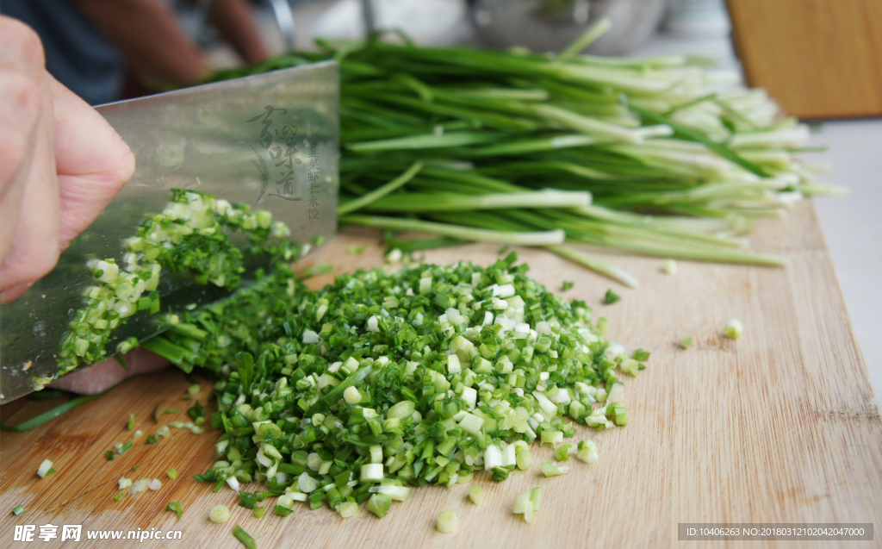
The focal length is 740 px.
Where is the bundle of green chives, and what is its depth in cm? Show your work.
Location: (559, 150)
Opposite edges: (220, 75), (829, 190)
Size in the image = sqrt((829 - 220)^2 + (190 - 75)^2) = 620 px
Physical size ≈ 29.4 cm
Distance from the camera = focal length * physical size / size in the image = 740 * 29.4 / 620 = 35.1 cm
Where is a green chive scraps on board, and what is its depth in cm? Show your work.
Location: (397, 380)
Opposite edges: (217, 398), (626, 356)
Size in the image = sqrt((626 - 217)^2 + (398 - 356)^2) = 411 px
Physical size ≈ 12.9 cm
Distance from the camera = focal length * physical size / size in the image = 740 * 12.9 / 411 = 23.2 cm
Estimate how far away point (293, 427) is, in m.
0.224
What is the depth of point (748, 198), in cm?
35.6
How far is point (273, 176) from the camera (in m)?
0.278
